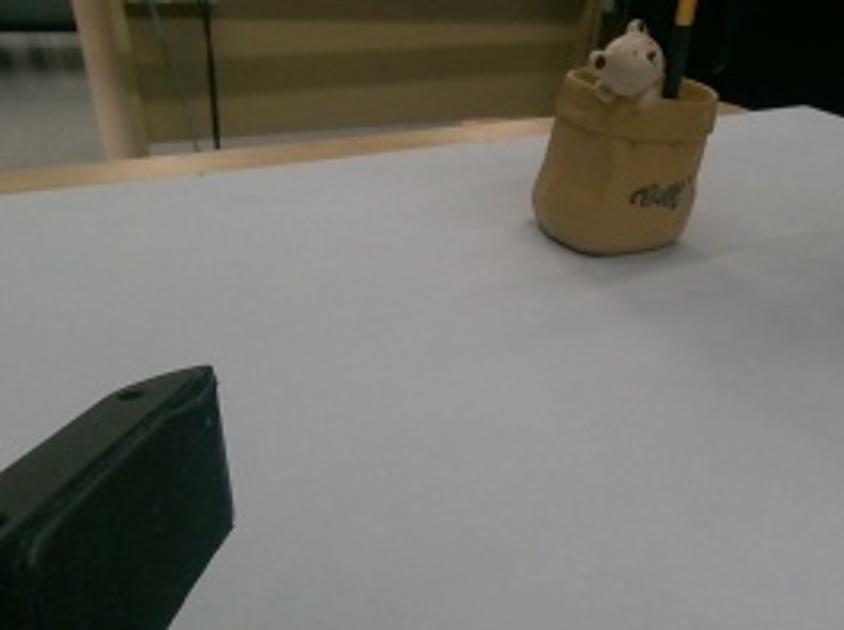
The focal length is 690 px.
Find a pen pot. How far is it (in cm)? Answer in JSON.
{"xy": [616, 186], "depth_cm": 32.9}
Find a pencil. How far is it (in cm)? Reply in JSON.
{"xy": [676, 55], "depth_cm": 30.3}
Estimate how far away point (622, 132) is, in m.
0.317
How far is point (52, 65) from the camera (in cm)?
314.1
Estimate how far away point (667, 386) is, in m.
0.263
